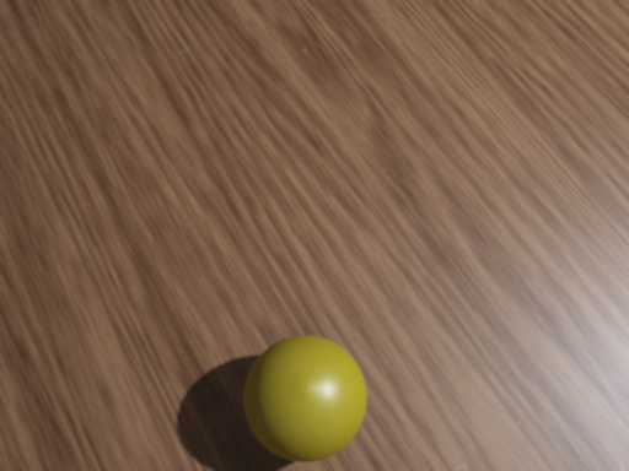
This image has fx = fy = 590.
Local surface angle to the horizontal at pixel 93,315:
0°
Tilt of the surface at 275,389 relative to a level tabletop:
25°
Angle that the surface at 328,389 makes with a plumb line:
68°
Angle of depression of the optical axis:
67°
